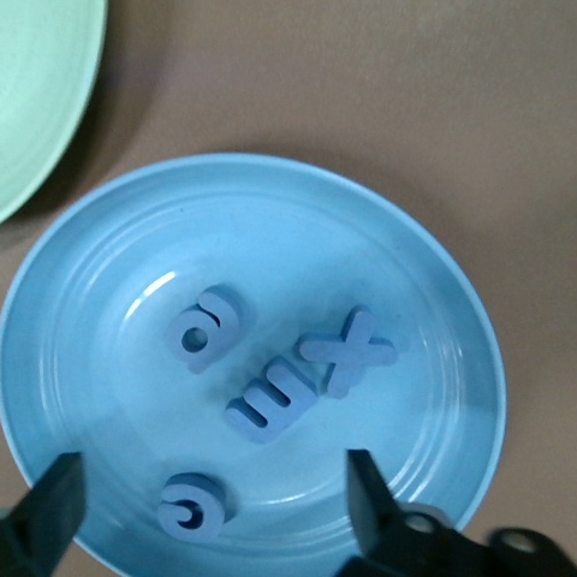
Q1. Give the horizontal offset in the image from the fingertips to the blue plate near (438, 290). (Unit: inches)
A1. 3.0 in to the right

